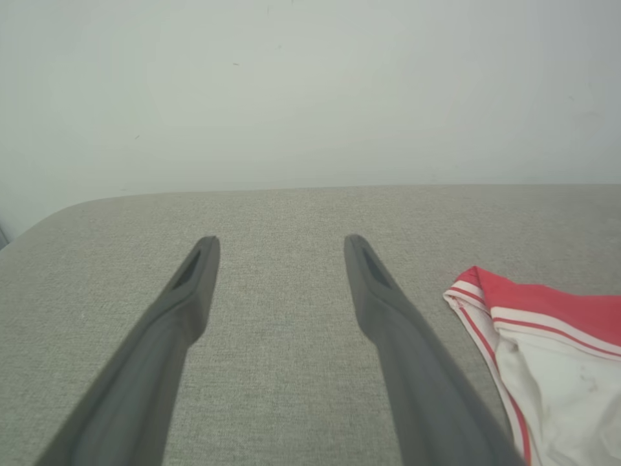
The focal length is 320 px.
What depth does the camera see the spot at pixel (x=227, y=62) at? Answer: ~0.517 m
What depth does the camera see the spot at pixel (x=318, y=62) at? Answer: ~0.521 m
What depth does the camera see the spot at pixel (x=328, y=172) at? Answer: ~0.624 m
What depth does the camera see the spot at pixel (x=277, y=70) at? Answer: ~0.525 m
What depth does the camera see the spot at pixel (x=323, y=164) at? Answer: ~0.615 m
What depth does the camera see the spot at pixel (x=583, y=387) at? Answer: ~0.178 m
